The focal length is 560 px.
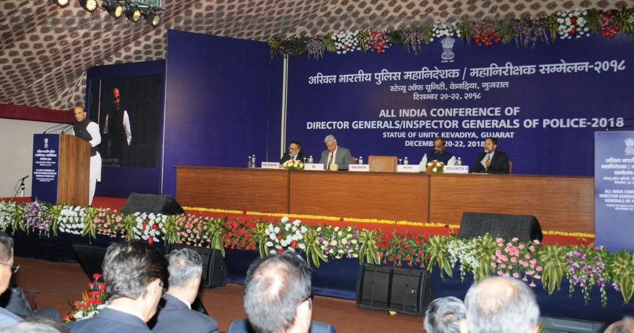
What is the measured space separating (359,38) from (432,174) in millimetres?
4303

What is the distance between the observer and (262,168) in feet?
27.2

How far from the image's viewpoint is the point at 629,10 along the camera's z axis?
8.23 m

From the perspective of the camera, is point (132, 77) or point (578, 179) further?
point (132, 77)

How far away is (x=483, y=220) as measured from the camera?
4.77 metres

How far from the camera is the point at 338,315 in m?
4.43

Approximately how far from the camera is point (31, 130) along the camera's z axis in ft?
36.4

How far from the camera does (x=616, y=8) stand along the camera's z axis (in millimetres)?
8445

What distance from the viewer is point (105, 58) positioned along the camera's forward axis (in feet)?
36.0

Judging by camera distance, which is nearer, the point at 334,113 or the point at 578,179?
the point at 578,179

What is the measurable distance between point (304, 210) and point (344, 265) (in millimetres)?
2953

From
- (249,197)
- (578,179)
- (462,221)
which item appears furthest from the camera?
(249,197)

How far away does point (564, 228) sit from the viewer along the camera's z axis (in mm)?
6484

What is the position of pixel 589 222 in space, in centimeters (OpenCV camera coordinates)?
(308, 63, 635)

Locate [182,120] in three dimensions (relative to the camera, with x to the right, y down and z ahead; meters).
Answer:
(-2.38, -0.81, 9.95)

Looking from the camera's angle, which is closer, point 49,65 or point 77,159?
point 77,159

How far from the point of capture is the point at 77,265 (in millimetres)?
6184

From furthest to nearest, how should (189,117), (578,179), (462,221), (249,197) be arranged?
(189,117) > (249,197) > (578,179) > (462,221)

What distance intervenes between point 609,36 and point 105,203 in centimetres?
856

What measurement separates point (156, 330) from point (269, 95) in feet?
30.0

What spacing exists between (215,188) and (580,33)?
20.1 feet

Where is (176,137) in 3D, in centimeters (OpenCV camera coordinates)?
(-246, -51, 988)

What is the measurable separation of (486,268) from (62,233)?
15.1ft
